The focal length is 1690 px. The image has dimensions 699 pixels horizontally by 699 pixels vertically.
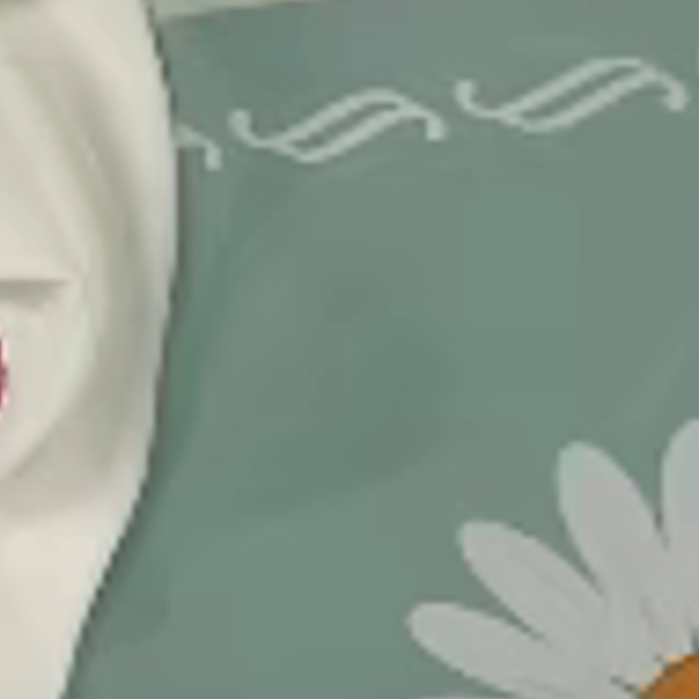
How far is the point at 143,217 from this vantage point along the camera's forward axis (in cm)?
28.0

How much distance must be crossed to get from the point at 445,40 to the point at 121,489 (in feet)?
0.329

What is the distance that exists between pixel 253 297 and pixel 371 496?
0.041m

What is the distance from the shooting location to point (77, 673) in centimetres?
32.6

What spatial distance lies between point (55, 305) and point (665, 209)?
10.1cm

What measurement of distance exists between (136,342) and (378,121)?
5.8cm

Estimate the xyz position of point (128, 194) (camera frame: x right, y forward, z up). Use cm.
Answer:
(-3.6, 27.9, 2.5)

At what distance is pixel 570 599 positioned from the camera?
29.3 cm

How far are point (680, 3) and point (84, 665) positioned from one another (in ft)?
0.550

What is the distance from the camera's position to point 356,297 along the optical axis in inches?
10.99

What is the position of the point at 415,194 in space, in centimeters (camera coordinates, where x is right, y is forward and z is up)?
(1.0, 26.9, 2.4)

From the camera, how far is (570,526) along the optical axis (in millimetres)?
287

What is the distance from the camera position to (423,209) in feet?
0.887

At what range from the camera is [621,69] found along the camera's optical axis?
0.835ft

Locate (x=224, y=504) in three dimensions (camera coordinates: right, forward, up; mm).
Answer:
(-22, 302, -28)

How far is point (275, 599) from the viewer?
1.010 ft

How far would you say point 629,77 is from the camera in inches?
10.02
